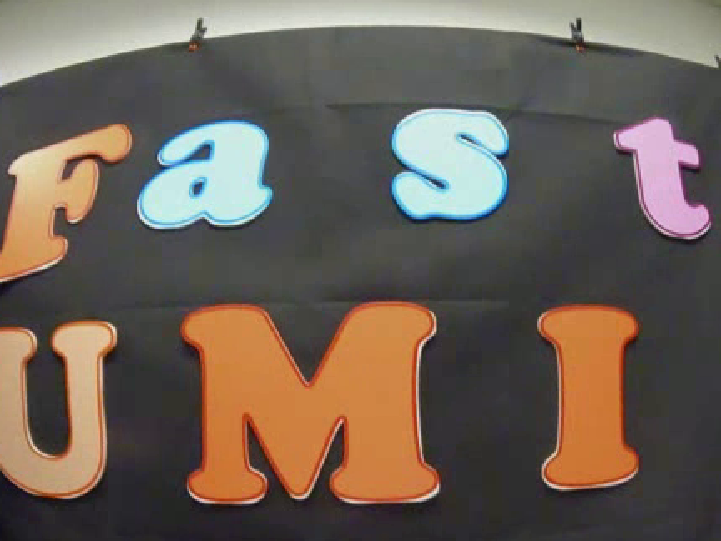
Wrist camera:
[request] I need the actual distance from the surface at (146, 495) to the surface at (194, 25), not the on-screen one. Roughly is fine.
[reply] 113 cm
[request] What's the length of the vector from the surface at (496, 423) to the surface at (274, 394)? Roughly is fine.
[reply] 31 cm
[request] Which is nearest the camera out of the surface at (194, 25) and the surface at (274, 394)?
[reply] the surface at (274, 394)
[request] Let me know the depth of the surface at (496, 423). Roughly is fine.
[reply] 67 cm
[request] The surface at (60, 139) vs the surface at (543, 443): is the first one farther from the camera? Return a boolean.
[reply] true
